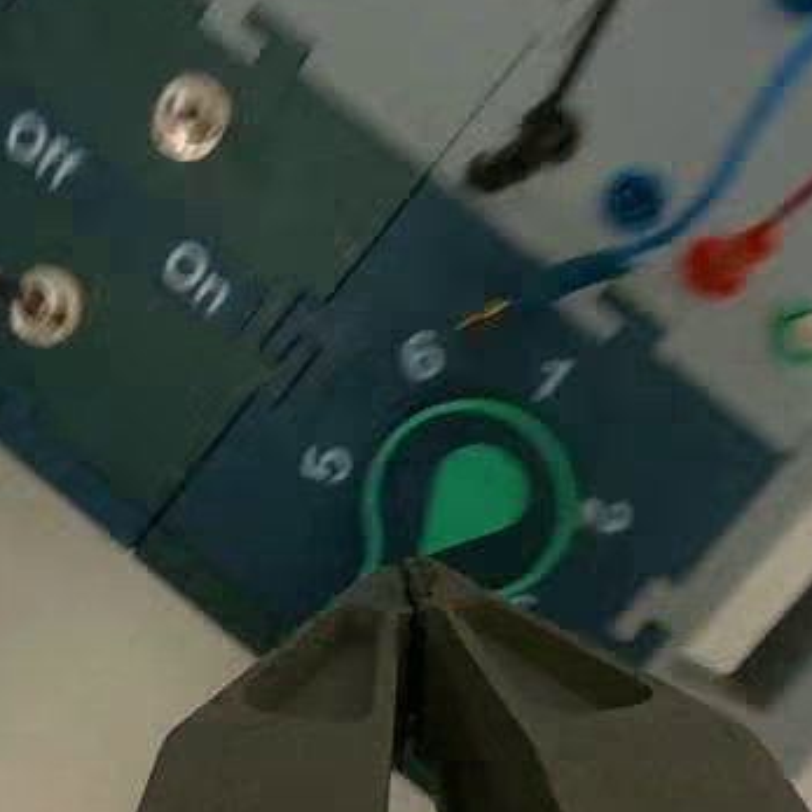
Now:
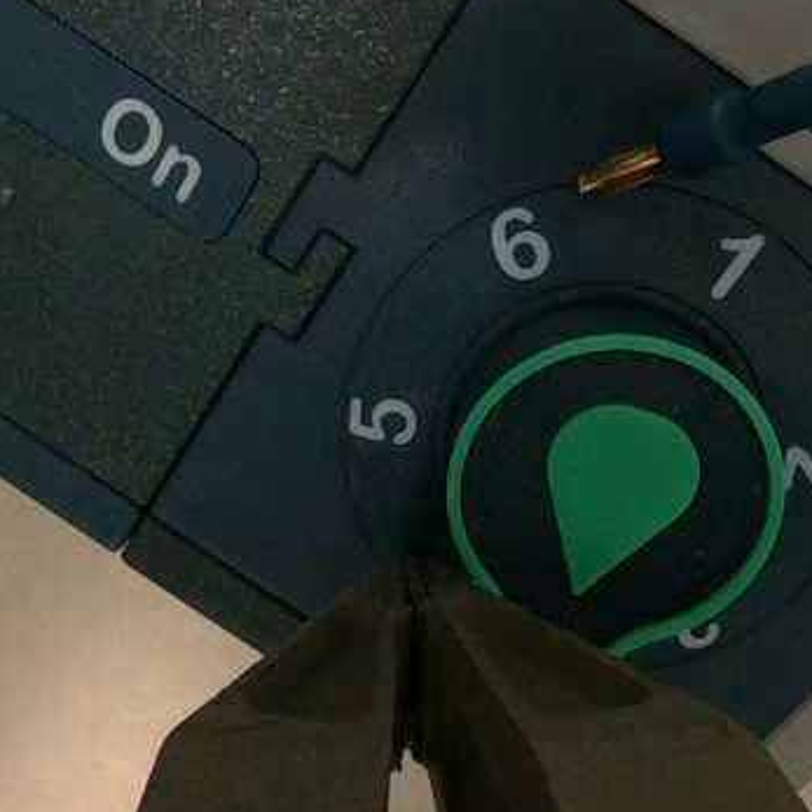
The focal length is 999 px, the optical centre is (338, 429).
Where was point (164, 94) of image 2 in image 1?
[212, 244]
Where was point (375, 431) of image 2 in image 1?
[322, 471]
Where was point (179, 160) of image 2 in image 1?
[214, 285]
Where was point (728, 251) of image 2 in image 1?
[546, 371]
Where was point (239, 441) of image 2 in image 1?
[229, 472]
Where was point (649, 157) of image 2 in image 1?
[504, 302]
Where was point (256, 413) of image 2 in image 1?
[243, 453]
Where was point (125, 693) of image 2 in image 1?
[75, 748]
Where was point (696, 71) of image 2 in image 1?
[529, 262]
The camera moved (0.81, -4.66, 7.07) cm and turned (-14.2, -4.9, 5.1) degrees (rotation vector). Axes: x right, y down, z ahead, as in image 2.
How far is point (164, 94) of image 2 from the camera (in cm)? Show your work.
In image 1: (212, 244)
Lens distortion: small
With the camera's turn undone = (212, 244) rotated by (14.2, 4.9, -5.1) degrees = (263, -18)
Disparity in y = -18 - 94 = -112 px
Pixels from centre = -18 - 429 = -447 px
Depth = (focal length · move down - pixels from centre · move ahead) / disparity = (999 · (-4.66) - (-447) · 7.07) / (-112) = (-4655.34 - (-3160.29)) / (-112) = -1495.05 / (-112) = 13.3 cm
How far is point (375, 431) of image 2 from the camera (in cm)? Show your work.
In image 1: (322, 471)
Lens distortion: small
With the camera's turn undone = (322, 471) rotated by (14.2, 4.9, -5.1) degrees = (401, 218)
Disparity in y = 218 - 431 = -213 px
Pixels from centre = 218 - 429 = -211 px
Depth = (focal length · move down - pixels from centre · move ahead) / disparity = (999 · (-4.66) - (-211) · 7.07) / (-213) = (-4655.34 - (-1491.77)) / (-213) = -3163.57 / (-213) = 14.9 cm
